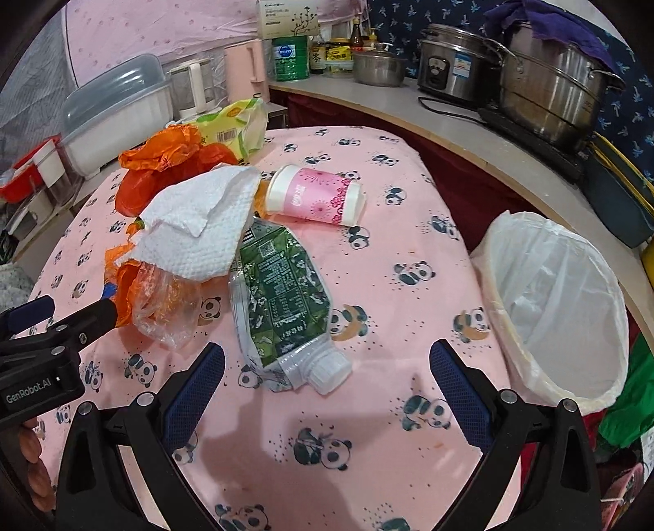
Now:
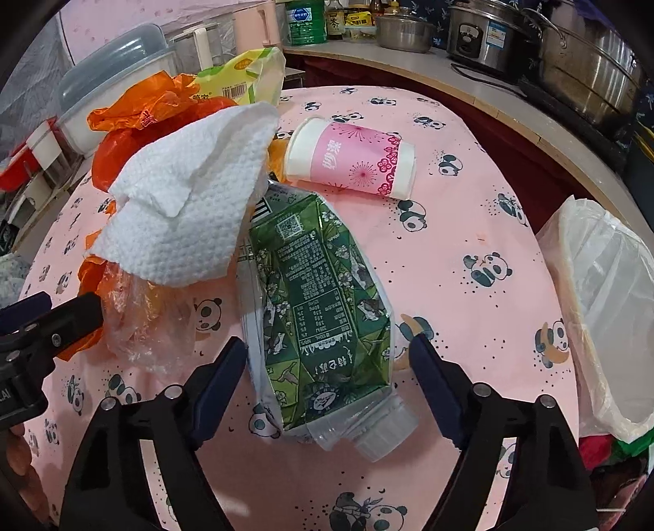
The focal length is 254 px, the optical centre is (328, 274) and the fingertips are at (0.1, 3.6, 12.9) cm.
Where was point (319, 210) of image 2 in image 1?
[286, 237]
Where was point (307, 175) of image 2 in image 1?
[281, 210]
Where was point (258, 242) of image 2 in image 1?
[245, 258]
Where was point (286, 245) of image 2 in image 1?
[264, 261]
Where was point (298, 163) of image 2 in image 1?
[275, 201]
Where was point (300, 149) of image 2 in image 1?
[276, 191]
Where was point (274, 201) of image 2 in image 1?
[257, 230]
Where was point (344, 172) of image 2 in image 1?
[307, 208]
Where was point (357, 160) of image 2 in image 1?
[316, 199]
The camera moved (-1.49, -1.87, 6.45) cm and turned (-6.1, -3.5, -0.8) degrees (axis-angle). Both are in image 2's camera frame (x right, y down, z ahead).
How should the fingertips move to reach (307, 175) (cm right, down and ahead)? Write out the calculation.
In image 1: (281, 210)
Lens distortion: too large to triangulate
Estimated depth ≈ 16.0 cm
Right of the camera ≈ -1.4 cm
Down from the camera ≈ -6.7 cm
From the fingertips = (right, down, depth) − fingertips = (-1.4, -6.7, 16.0) − (0.1, 3.6, 12.9) = (-1.5, -10.3, 3.1) cm
Between the fingers? no
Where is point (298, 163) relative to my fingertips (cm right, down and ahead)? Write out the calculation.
In image 1: (275, 201)
Lens distortion: small
With the camera's turn undone = (275, 201) rotated by (6.1, 3.5, 0.8) degrees = (291, 171)
Parallax in y = 171 − 163 = 8 px, too small to triangulate
Estimated depth ≈ 15.5 cm
Right of the camera ≈ -2.0 cm
Down from the camera ≈ -7.3 cm
From the fingertips = (right, down, depth) − fingertips = (-2.0, -7.3, 15.5) − (0.1, 3.6, 12.9) = (-2.1, -10.9, 2.6) cm
Between the fingers? no
